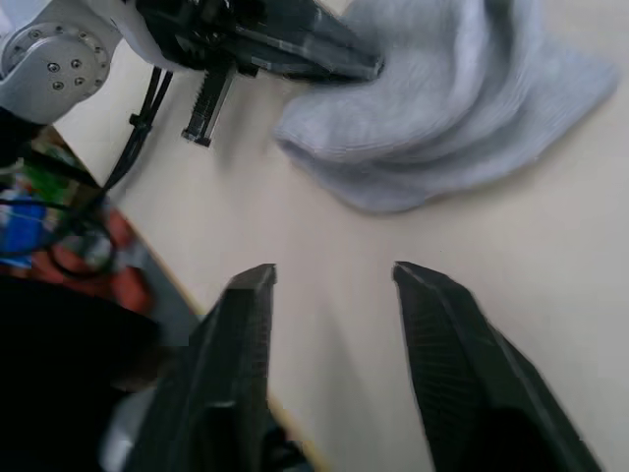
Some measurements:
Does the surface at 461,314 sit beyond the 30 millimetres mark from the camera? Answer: Yes
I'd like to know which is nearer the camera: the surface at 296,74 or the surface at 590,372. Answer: The surface at 590,372
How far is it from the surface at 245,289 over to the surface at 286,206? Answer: 108 millimetres
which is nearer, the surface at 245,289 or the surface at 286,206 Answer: The surface at 245,289
